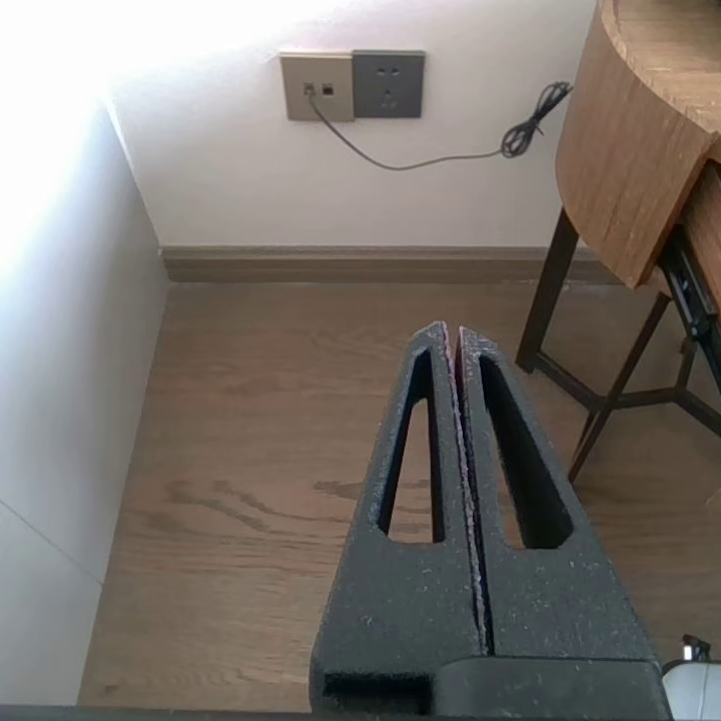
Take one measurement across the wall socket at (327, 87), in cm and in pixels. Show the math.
True span ≈ 8.5 cm
Opposite edges: (284, 87), (352, 87)
Apparent span = 352 - 284 = 68 px
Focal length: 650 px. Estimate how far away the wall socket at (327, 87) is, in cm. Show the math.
Depth = focal length * true span / apparent span = 650 * 8.5 / 68 = 81.2 cm
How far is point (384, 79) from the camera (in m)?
0.81
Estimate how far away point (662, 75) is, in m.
0.46
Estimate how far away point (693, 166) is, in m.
0.43
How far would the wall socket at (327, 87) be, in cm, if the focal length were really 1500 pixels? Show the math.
Depth = focal length * true span / apparent span = 1500 * 8.5 / 68 = 187.5 cm
